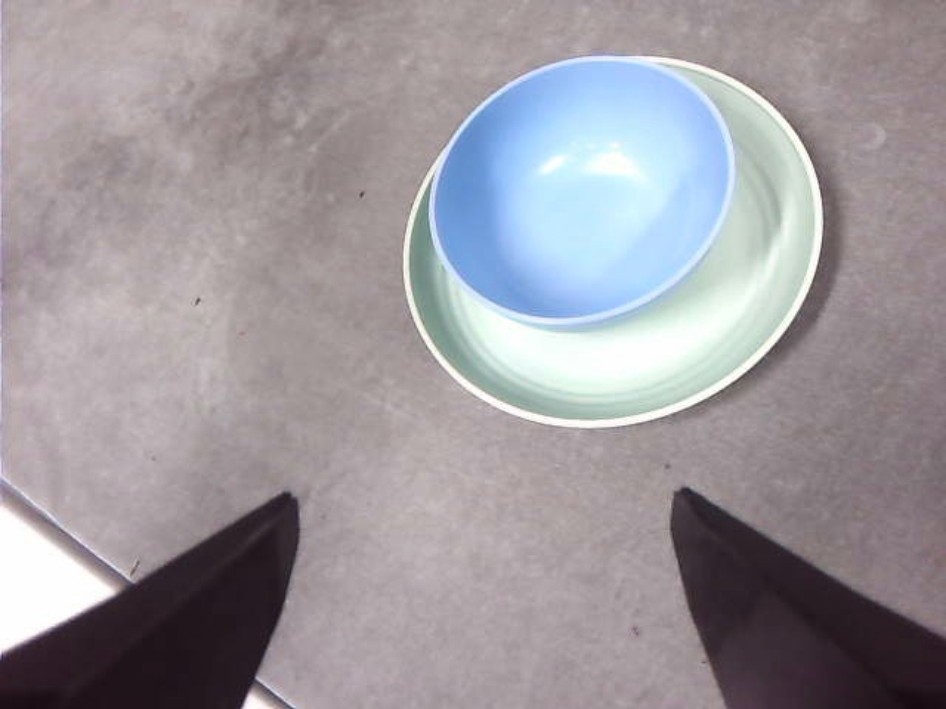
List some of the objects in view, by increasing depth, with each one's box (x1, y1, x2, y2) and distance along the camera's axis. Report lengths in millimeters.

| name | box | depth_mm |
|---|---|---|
| light green plate | [404, 59, 822, 427] | 315 |
| blue bowl | [429, 56, 735, 328] | 364 |

